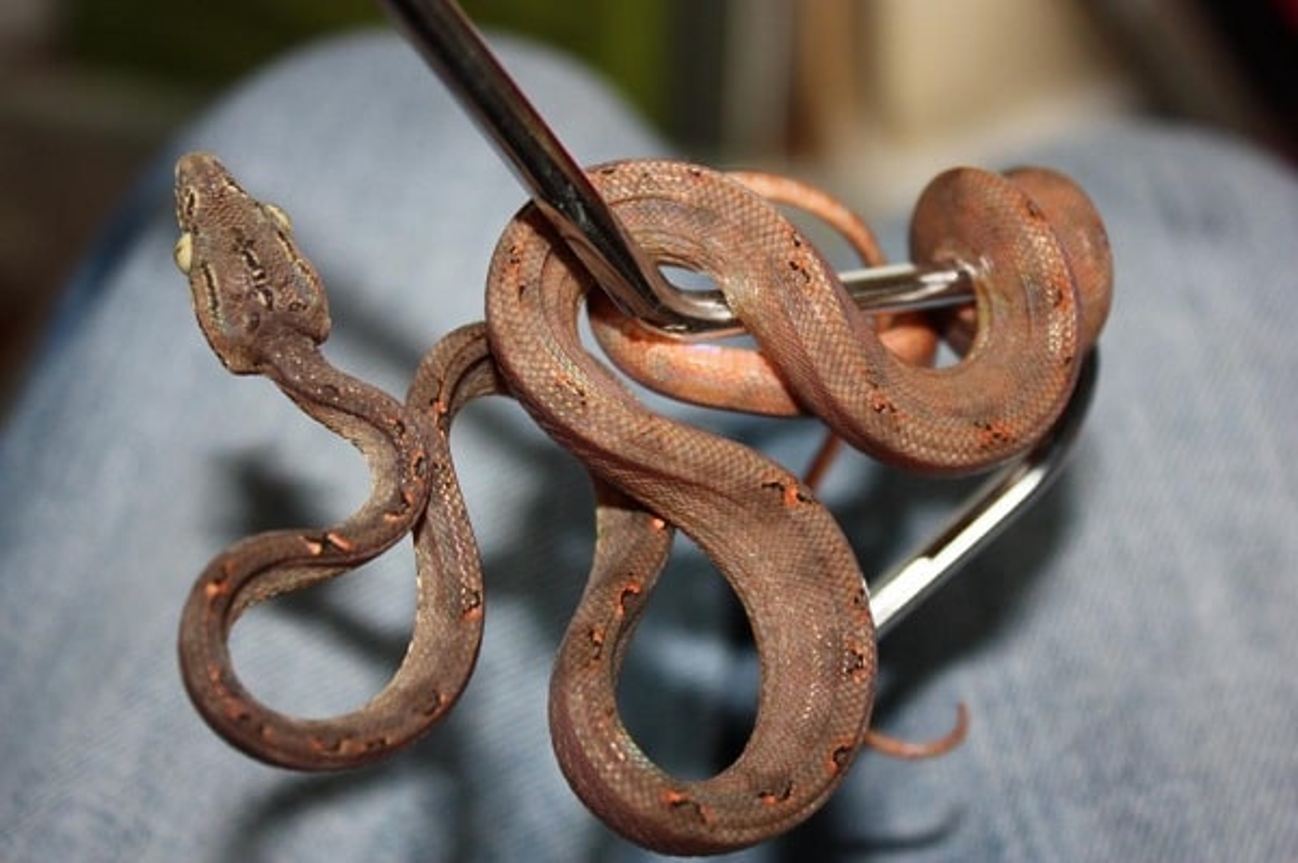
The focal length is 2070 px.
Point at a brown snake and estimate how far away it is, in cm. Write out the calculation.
Pixel: (626, 479)
Endpoints: (210, 563), (1067, 394)
Apparent span = sqrt((1067 - 210)^2 + (563 - 394)^2) = 874 px
True span: about 11.5 cm
Distance = focal length * true span / apparent span = 2070 * 11.5 / 874 = 27.2 cm
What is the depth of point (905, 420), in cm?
27.9
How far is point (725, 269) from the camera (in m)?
0.280
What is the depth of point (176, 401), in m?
0.399
